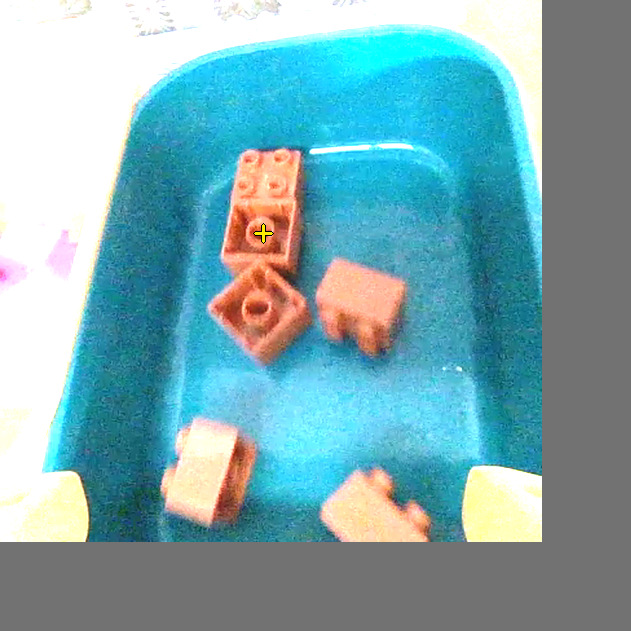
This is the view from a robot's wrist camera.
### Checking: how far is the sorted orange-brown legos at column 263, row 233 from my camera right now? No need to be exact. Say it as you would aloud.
Twenty-four centimetres

